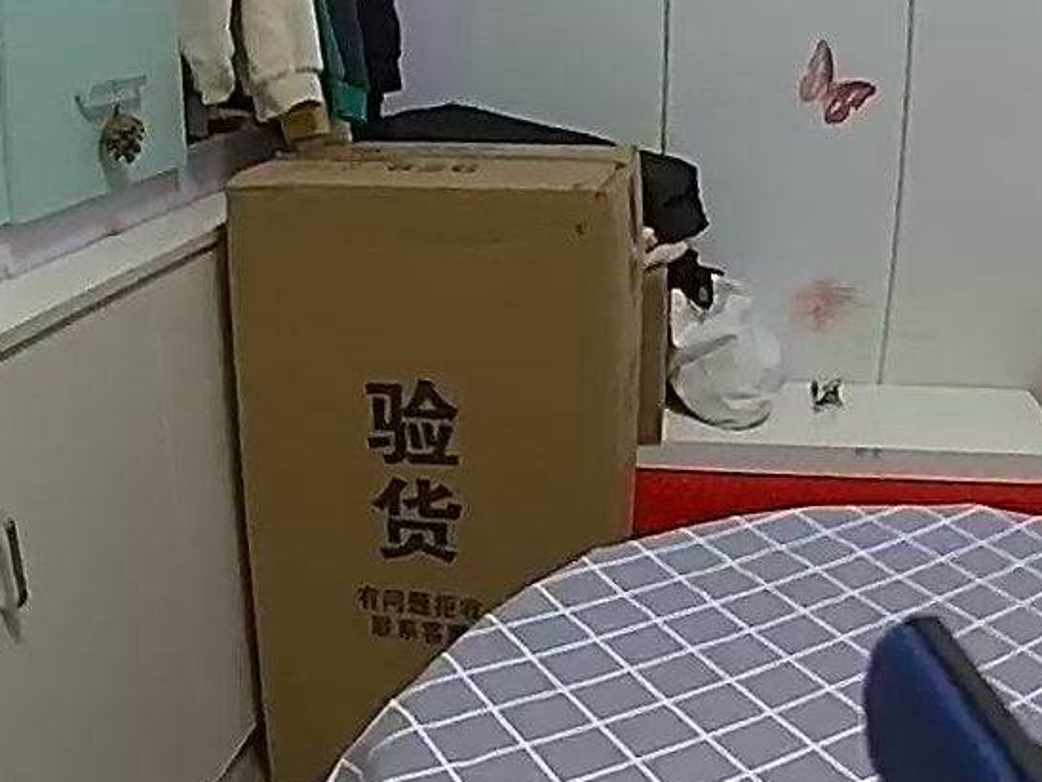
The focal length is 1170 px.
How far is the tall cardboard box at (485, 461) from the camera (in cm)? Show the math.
Real span ~ 46.1 cm
Endpoints: (243, 473), (634, 454)
Span in the image = sqrt((634 - 243)**2 + (473 - 454)**2) = 391 px
Distance from the camera = focal length * real span / span in the image = 1170 * 46.1 / 391 = 137.9 cm
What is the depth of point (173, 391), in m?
1.27
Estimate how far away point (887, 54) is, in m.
1.73
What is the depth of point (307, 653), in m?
1.44
